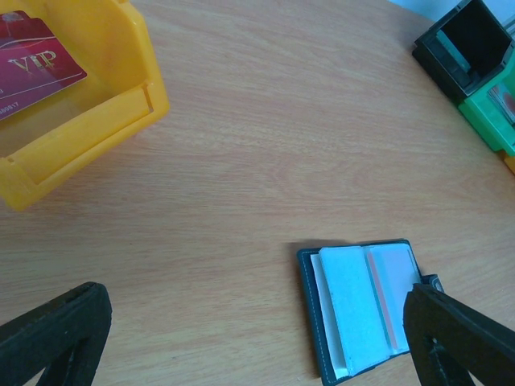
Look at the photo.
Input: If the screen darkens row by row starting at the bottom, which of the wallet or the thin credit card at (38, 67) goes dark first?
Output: the wallet
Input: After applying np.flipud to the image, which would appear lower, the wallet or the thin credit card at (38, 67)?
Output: the thin credit card
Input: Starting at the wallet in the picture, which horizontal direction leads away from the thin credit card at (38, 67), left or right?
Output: right
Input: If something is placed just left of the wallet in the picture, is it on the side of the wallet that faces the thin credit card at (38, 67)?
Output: yes
